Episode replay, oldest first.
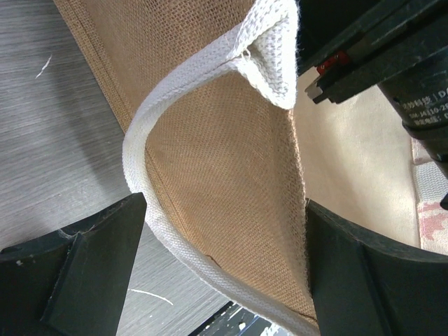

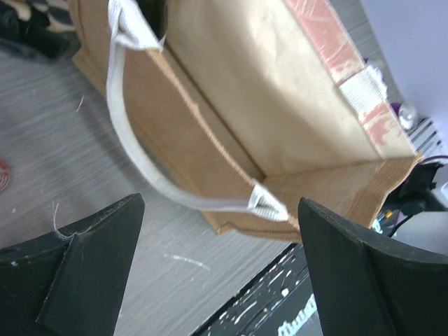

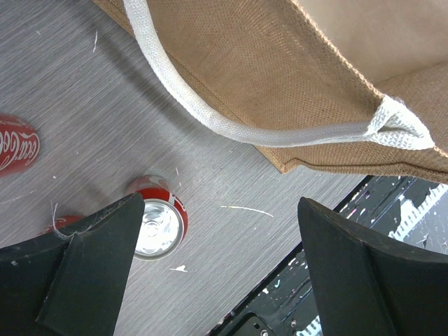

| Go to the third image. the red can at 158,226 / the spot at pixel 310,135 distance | 0.144m |
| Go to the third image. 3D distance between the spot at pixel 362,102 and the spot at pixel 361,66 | 0.203m |
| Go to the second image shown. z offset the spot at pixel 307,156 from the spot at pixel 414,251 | 0.294m |
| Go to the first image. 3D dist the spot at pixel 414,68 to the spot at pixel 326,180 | 0.193m |
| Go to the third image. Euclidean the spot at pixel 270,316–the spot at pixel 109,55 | 0.410m |
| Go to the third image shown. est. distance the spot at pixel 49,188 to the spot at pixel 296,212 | 0.319m |
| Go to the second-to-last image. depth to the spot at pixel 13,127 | 0.342m |
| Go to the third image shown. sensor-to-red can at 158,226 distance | 0.230m |
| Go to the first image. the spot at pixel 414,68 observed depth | 0.108m |
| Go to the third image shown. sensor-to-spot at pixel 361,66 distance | 0.300m |
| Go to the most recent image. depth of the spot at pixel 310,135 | 0.161m |
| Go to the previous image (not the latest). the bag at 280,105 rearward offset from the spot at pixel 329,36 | 0.069m |
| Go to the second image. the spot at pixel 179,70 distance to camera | 0.435m |
